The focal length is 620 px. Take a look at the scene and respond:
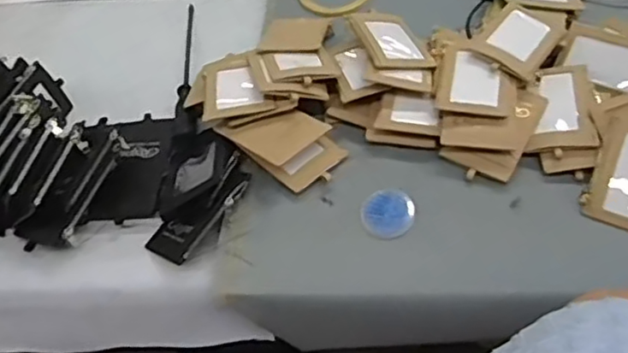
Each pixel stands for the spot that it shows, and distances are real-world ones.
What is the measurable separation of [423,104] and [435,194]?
9.7cm

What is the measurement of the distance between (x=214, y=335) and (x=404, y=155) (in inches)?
10.14

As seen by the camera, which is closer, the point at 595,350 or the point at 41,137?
the point at 595,350

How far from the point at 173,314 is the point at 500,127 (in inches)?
14.44

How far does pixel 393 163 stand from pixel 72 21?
0.534 metres

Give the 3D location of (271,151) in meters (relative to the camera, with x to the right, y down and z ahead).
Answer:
(-0.041, -0.026, 0.625)

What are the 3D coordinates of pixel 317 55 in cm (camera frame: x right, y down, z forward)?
(0.5, -13.5, 68.3)

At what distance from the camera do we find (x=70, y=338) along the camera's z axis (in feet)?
2.078

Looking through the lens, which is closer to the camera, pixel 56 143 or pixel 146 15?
pixel 56 143

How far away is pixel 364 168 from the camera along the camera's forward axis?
2.055 feet

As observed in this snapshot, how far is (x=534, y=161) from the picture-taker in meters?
0.606

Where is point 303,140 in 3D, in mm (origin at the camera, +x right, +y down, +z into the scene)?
(-10, -37, 632)

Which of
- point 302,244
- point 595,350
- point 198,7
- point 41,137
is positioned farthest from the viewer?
point 198,7

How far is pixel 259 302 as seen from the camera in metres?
0.566

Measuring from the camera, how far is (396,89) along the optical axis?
643mm

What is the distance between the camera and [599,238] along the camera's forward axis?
1.834 ft

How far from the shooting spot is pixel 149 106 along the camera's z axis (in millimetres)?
740

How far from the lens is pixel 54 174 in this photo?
2.087 ft

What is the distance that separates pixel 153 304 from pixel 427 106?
1.092ft

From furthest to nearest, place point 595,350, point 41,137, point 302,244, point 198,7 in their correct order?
point 198,7 → point 41,137 → point 302,244 → point 595,350

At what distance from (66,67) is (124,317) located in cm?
36.8

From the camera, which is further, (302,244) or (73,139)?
(73,139)

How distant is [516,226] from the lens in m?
0.578
